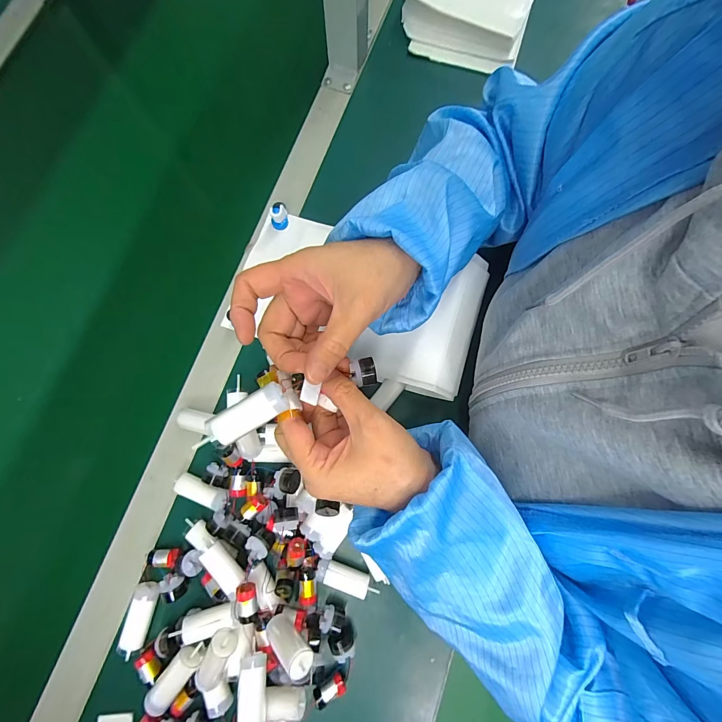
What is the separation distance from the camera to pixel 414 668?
31.7 cm

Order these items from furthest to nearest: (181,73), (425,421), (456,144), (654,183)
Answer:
(181,73)
(425,421)
(456,144)
(654,183)

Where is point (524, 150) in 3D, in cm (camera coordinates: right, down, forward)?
(13.2, -17.1, 28.2)

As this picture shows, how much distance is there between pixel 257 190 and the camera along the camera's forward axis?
970mm

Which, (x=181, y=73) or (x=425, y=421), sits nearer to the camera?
(x=425, y=421)

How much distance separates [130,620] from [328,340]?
319 millimetres

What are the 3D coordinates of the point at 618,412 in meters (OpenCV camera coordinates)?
(0.132, 0.027, 0.179)

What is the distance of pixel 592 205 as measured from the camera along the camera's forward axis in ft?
0.72

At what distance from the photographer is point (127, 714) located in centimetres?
31.0

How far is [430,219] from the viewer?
24.0cm

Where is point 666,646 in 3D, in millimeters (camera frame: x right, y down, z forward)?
(151, 141, 172)

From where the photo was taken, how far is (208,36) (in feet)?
2.23

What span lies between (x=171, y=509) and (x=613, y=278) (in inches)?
16.06

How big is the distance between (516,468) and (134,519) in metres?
0.36

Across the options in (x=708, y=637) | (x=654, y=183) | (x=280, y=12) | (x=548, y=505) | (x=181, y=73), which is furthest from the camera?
(x=181, y=73)

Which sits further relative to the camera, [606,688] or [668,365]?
[606,688]

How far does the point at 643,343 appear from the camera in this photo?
19.0 cm

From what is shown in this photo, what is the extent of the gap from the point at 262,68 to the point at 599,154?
0.83 meters

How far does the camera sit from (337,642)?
0.30m

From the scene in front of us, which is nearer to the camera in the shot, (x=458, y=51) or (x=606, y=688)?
(x=606, y=688)

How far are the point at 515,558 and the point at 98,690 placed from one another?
15.45 inches

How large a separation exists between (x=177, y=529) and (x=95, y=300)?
60.9cm

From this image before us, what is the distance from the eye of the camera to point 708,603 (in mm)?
153
